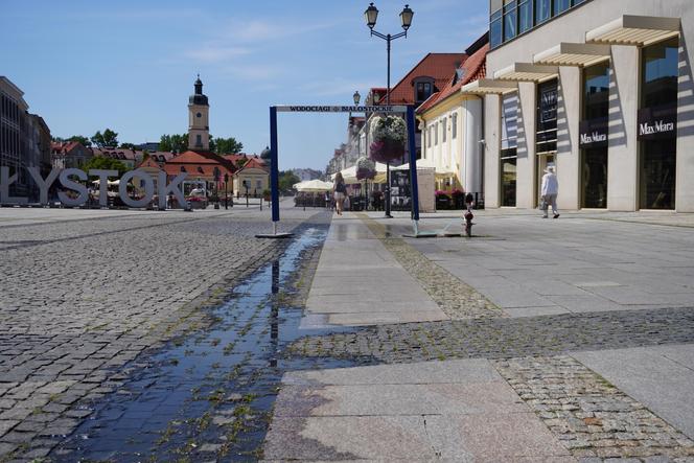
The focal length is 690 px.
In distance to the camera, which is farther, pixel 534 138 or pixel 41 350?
pixel 534 138

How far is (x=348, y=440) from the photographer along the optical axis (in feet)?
9.62

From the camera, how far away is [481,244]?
1373 centimetres

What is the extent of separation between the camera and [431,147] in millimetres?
52594

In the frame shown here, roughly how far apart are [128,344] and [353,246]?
347 inches

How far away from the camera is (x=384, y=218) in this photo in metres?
26.5

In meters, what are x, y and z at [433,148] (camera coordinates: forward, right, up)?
(51.81, 6.44, 6.17)

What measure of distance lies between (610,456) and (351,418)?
1.13m

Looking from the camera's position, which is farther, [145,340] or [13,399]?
[145,340]

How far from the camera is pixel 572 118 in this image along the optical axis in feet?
98.3

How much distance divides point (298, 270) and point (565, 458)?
7.24 meters

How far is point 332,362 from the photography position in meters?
4.39

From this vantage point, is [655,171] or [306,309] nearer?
[306,309]

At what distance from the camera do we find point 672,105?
22969mm

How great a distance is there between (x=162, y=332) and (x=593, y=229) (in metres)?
14.8

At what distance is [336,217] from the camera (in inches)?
1137

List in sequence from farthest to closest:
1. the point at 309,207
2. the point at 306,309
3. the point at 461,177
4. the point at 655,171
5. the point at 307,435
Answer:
1. the point at 309,207
2. the point at 461,177
3. the point at 655,171
4. the point at 306,309
5. the point at 307,435

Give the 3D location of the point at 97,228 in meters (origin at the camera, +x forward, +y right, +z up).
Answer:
(20.84, -7.49, 0.09)

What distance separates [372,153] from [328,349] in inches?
982

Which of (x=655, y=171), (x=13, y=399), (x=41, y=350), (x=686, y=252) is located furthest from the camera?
(x=655, y=171)

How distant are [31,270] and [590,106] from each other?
81.2 feet

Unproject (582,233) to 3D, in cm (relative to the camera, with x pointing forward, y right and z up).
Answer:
(1645, 559, -5)

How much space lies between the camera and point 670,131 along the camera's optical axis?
2312cm
